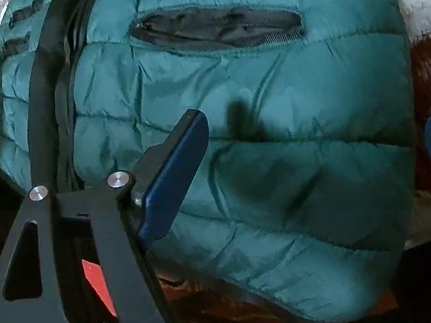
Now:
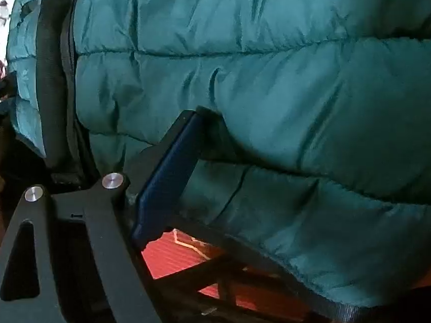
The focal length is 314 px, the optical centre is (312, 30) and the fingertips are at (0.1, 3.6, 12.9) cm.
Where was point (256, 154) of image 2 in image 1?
[247, 216]
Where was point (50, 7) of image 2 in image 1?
[45, 59]
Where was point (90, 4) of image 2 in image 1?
[93, 72]
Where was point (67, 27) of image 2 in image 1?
[64, 83]
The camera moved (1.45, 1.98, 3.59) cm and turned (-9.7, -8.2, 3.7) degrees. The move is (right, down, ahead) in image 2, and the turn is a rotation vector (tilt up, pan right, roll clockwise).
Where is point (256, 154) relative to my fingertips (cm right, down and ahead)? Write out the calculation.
Same point in image 1: (247, 216)
Lens distortion: too large to triangulate
Depth ≈ 9.7 cm
Right of the camera ≈ -1.9 cm
Down from the camera ≈ 4.1 cm
From the fingertips = (right, down, depth) − fingertips = (-1.9, 4.1, 9.7) − (0.1, 3.6, 12.9) = (-2.0, 0.5, -3.2) cm
Between the fingers? maybe
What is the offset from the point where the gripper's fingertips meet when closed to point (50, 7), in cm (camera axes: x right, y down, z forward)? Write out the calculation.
Same point in image 1: (45, 59)
Lens distortion: large, but it has little effect on this depth
With the camera's turn undone = (45, 59) rotated by (9.7, 8.2, -3.7) degrees = (116, 19)
Shift in x = 116 − 50 = 66 px
Pixels from centre = 116 − 312 = -196 px
Depth = (focal length × move right − pixels from centre × move ahead) / shift = (314 × 1.45 − (-196) × 3.59) / 66 = (455.3 − (-703.64)) / 66 = 1158.94 / 66 = 17.6 cm
Right of the camera ≈ -19.9 cm
Down from the camera ≈ -1.8 cm
From the fingertips = (right, down, depth) − fingertips = (-19.9, -1.8, 17.6) − (0.1, 3.6, 12.9) = (-20.0, -5.4, 4.7) cm
Between the fingers? no
